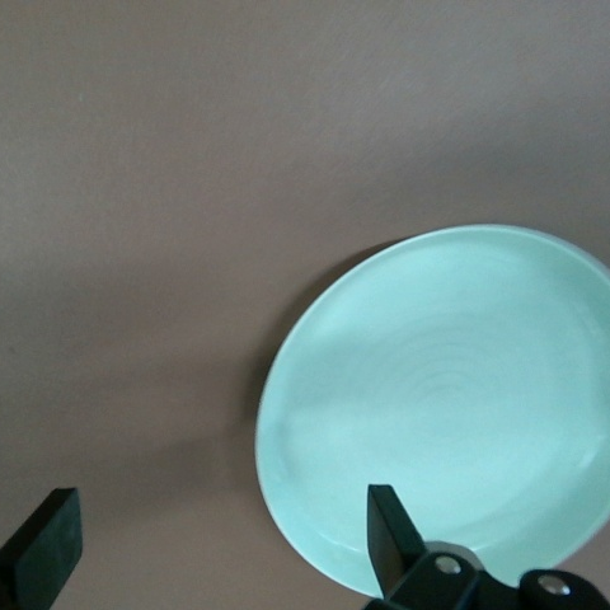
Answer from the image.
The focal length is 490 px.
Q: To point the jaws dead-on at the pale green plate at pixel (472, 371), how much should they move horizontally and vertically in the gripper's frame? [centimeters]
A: Move the gripper 11.4cm right and 2.6cm up.
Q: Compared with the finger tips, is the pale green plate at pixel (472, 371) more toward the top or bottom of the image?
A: The pale green plate at pixel (472, 371) is closer to the top edge than the finger tips.
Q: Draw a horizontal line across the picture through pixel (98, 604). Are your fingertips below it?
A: No.
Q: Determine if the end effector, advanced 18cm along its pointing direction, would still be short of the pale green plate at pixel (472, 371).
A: No.
